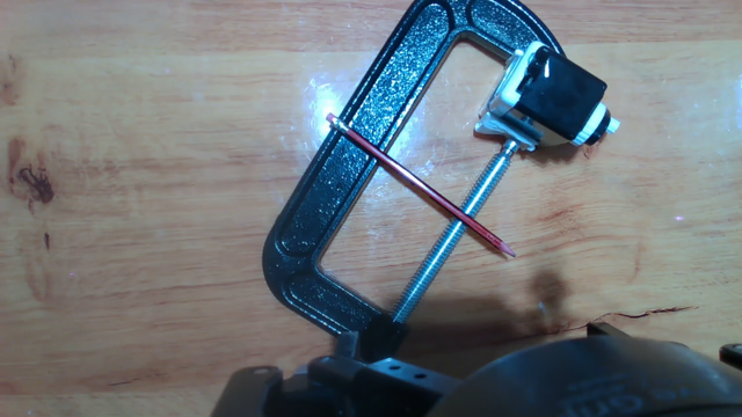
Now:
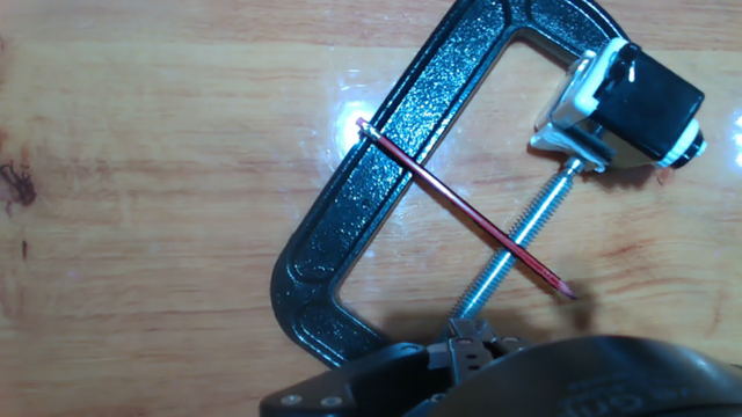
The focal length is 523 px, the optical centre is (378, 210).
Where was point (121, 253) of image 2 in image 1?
[131, 239]
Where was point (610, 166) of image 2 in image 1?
[539, 145]
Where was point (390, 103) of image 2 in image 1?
[355, 100]
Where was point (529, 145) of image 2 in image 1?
[474, 130]
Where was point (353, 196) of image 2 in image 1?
[328, 181]
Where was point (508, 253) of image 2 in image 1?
[459, 222]
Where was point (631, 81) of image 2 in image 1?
[546, 77]
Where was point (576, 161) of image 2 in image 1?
[512, 143]
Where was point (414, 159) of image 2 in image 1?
[378, 147]
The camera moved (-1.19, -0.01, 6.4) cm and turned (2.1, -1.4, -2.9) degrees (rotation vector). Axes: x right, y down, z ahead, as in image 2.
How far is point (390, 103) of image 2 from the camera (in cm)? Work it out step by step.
In image 1: (355, 100)
Lens distortion: small
Corrected for the turn = (355, 100) rotated by (-2.1, 1.4, 2.9) degrees = (373, 119)
Disparity in x = 373 - 390 = -17 px
Pixels from centre = 373 - 378 = -5 px
Depth = (focal length * move right - pixels from centre * move ahead) / disparity = (523 * (-1.19) - (-5) * 6.4) / (-17) = (-622.37 - (-32)) / (-17) = -590.37 / (-17) = 34.7 cm
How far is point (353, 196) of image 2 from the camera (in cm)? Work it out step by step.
In image 1: (328, 181)
Lens distortion: small
Corrected for the turn = (328, 181) rotated by (-2.1, 1.4, 2.9) degrees = (342, 198)
Disparity in x = 342 - 353 = -11 px
Pixels from centre = 342 - 378 = -36 px
Depth = (focal length * move right - pixels from centre * move ahead) / disparity = (523 * (-1.19) - (-36) * 6.4) / (-11) = (-622.37 - (-230.4)) / (-11) = -391.97 / (-11) = 35.6 cm
